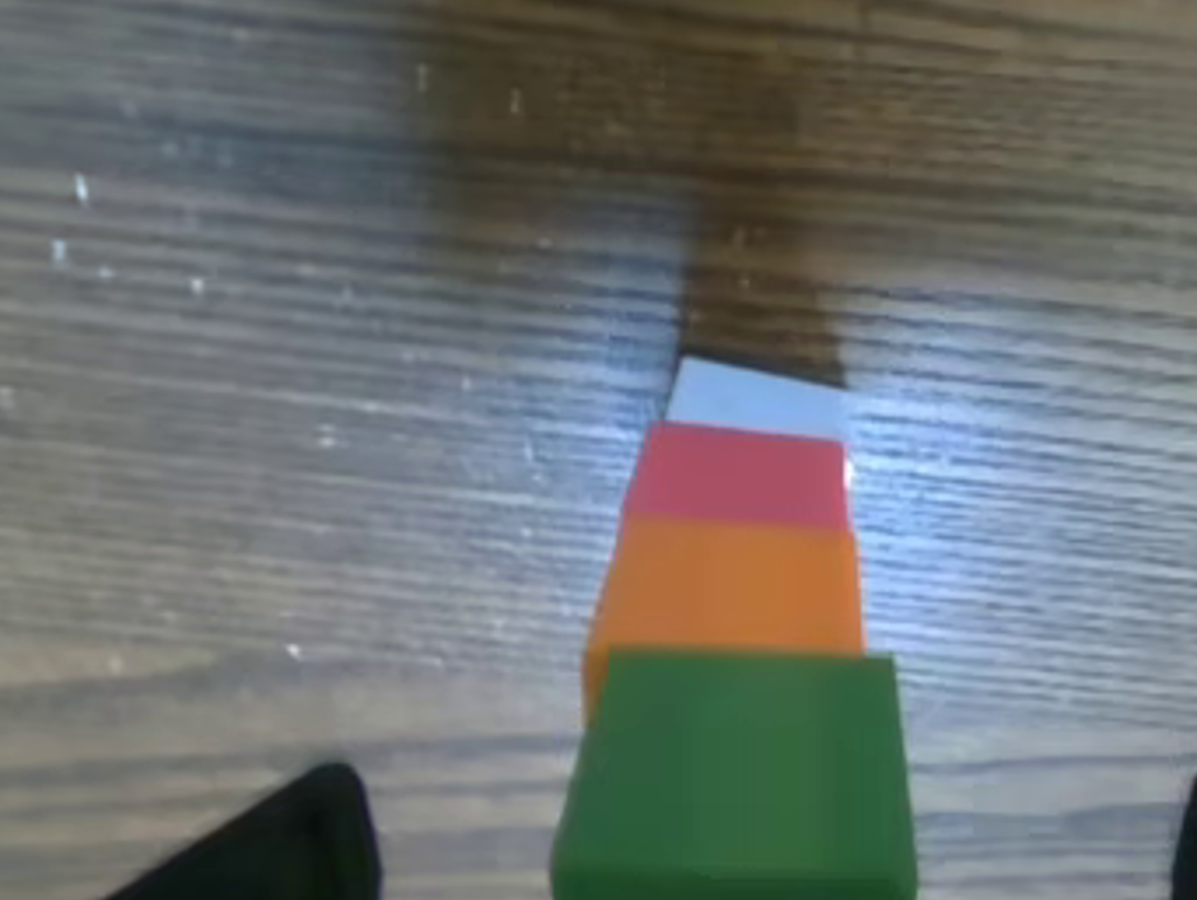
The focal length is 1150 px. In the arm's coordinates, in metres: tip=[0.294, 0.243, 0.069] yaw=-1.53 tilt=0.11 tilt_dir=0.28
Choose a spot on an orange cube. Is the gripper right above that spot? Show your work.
Orange cube: at (736, 586)
Where the gripper would land: (775, 826)
Offset right in the image: about -0.006 m
Offset up in the image: about 0.010 m
Image right, in the arm's axes = (cos(yaw), sin(yaw)) = (cos(-1.53), sin(-1.53)) = (0.041, -0.999)
Image up, in the arm's axes = (-sin(yaw), cos(yaw)) = (0.999, 0.041)
Move = offset right * image right + offset up * image up = -0.006 * (0.041, -0.999) + 0.010 * (0.999, 0.041) = (0.010, 0.006) m
Goal = tip + move = (0.294, 0.243) + (0.010, 0.006) = (0.304, 0.249) m
Length of the move = sqrt(0.010^2 + 0.006^2) = 0.012 m
Lined up (within 0.02 m)? 0.012 < 0.02, so yes
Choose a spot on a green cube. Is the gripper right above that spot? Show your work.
Green cube: at (736, 831)
Where the gripper would land: (775, 826)
Offset right in the image: about -0.003 m
Offset up in the image: about 0.006 m
Image right, in the arm's axes = (cos(yaw), sin(yaw)) = (cos(-1.53), sin(-1.53)) = (0.041, -0.999)
Image up, in the arm's axes = (-sin(yaw), cos(yaw)) = (0.999, 0.041)
Move = offset right * image right + offset up * image up = -0.003 * (0.041, -0.999) + 0.006 * (0.999, 0.041) = (0.006, 0.003) m
Goal = tip + move = (0.294, 0.243) + (0.006, 0.003) = (0.300, 0.246) m
Length of the move = sqrt(0.006^2 + 0.003^2) = 0.007 m
Lined up (within 0.02 m)? 0.007 < 0.02, so yes
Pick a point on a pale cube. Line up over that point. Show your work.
Pale cube: at (761, 397)
Where the gripper would land: (775, 826)
Offset right in the image: about -0.006 m
Offset up in the image: about 0.012 m
Image right, in the arm's axes = (cos(yaw), sin(yaw)) = (cos(-1.53), sin(-1.53)) = (0.041, -0.999)
Image up, in the arm's axes = (-sin(yaw), cos(yaw)) = (0.999, 0.041)
Move = offset right * image right + offset up * image up = -0.006 * (0.041, -0.999) + 0.012 * (0.999, 0.041) = (0.012, 0.006) m
Goal = tip + move = (0.294, 0.243) + (0.012, 0.006) = (0.306, 0.249) m
Length of the move = sqrt(0.012^2 + 0.006^2) = 0.013 m
Lined up to begin with (within 0.02 m)? 0.013 < 0.02, so yes
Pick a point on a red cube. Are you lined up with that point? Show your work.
Red cube: at (747, 481)
Where the gripper would land: (775, 826)
Offset right in the image: about -0.005 m
Offset up in the image: about 0.013 m
Image right, in the arm's axes = (cos(yaw), sin(yaw)) = (cos(-1.53), sin(-1.53)) = (0.041, -0.999)
Image up, in the arm's axes = (-sin(yaw), cos(yaw)) = (0.999, 0.041)
Move = offset right * image right + offset up * image up = -0.005 * (0.041, -0.999) + 0.013 * (0.999, 0.041) = (0.013, 0.006) m
Goal = tip + move = (0.294, 0.243) + (0.013, 0.006) = (0.307, 0.249) m
Length of the move = sqrt(0.013^2 + 0.006^2) = 0.014 m
Lined up (within 0.02 m)? 0.014 < 0.02, so yes
